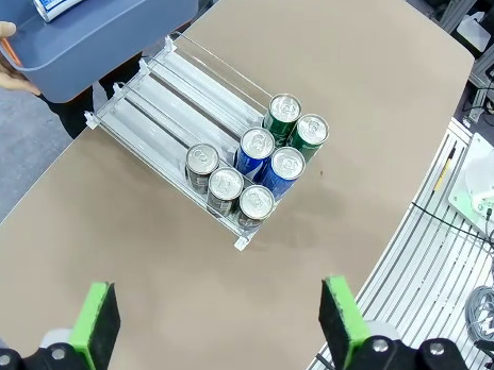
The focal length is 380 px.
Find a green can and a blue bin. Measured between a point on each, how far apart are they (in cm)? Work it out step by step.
Green can: pixel (311, 132), depth ≈ 57.8 cm
Blue bin: pixel (65, 53), depth ≈ 41.5 cm
Difference in the image plane ≈ 33.3 cm
Depth difference = 57.8 − 41.5 = 16.3 cm
Distance = √(difference in the image plane² + depth difference²) = √(33.3² + 16.3²) = 37.1 cm
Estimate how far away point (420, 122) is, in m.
0.76
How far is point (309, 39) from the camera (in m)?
0.81
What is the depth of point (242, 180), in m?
0.56
